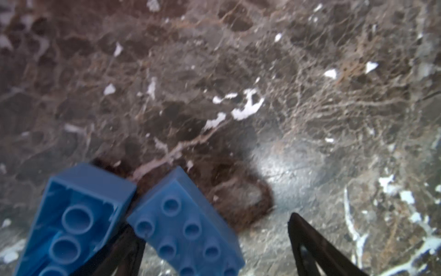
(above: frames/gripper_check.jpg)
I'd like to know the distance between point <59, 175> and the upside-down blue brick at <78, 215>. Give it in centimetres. 2.0 centimeters
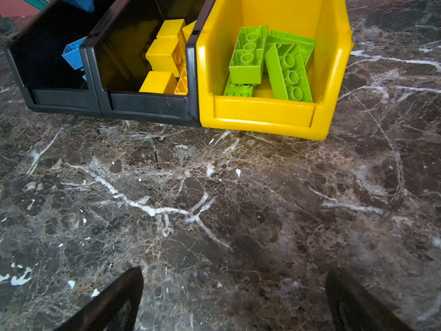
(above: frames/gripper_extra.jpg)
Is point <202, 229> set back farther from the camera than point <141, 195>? no
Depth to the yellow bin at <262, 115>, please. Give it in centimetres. 16.9 centimeters
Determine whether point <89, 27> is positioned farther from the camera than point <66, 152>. yes
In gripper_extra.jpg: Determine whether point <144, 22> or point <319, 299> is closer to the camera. point <319, 299>
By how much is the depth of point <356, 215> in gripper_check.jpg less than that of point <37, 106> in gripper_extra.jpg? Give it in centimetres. 13.9 centimeters
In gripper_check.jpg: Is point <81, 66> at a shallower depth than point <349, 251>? yes
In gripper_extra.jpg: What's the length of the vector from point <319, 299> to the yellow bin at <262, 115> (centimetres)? 14.6 centimeters
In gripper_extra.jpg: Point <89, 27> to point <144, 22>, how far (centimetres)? 12.6 centimeters
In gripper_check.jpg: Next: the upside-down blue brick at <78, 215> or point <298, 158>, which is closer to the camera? the upside-down blue brick at <78, 215>
